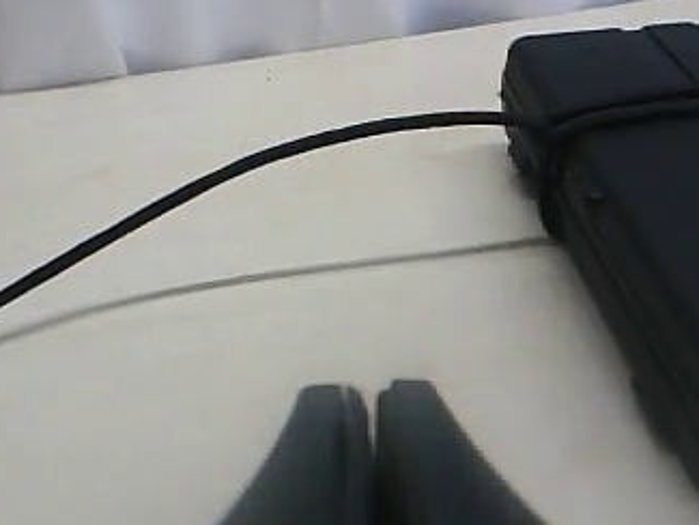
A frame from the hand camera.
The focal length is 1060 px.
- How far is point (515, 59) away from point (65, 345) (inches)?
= 10.4
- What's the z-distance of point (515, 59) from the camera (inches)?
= 21.3
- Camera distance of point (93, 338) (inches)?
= 18.0
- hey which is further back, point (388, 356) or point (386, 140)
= point (386, 140)
